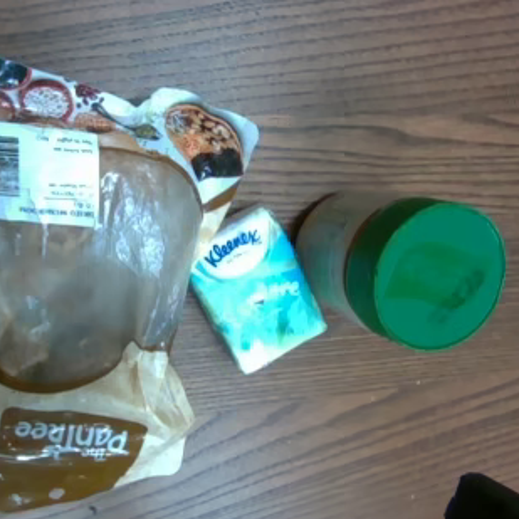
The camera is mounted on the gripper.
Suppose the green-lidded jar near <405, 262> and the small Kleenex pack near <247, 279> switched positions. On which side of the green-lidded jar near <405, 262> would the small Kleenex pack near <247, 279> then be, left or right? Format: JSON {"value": "right"}
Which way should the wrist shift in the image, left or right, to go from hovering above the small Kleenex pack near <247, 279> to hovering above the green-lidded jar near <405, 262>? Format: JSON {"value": "right"}
